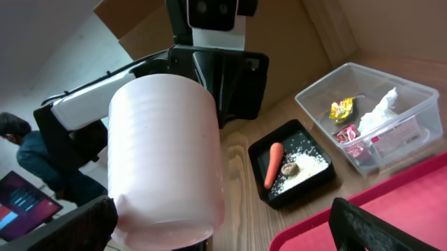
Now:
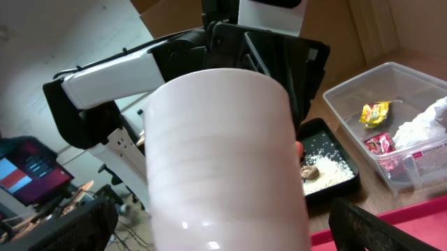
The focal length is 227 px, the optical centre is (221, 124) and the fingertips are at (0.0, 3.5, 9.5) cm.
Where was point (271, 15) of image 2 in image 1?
[216, 37]
